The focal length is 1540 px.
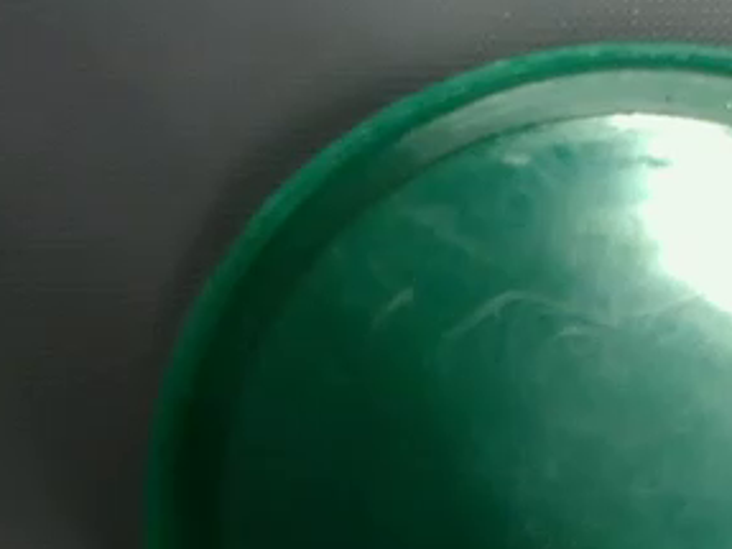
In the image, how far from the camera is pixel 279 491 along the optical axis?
0.475 feet

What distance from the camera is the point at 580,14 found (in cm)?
13.6

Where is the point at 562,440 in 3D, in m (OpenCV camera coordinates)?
(0.018, 0.015, 0.140)

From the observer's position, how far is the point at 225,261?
14.1 centimetres

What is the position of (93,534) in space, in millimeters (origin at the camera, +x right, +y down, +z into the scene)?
(-25, 25, 148)

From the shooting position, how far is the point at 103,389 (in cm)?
14.6

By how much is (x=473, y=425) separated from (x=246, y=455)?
0.021 metres

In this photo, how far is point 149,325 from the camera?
0.145 metres

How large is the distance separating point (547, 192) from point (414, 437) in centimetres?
2.6

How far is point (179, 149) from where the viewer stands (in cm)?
14.2

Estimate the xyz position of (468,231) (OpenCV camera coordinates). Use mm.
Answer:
(9, -4, 138)

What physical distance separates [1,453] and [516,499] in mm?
48

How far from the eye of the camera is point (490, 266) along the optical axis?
0.138 m

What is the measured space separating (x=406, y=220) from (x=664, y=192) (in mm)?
23

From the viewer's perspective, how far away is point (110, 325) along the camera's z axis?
5.70 inches

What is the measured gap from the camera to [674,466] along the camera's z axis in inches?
5.49

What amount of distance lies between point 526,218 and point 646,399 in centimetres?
2.0
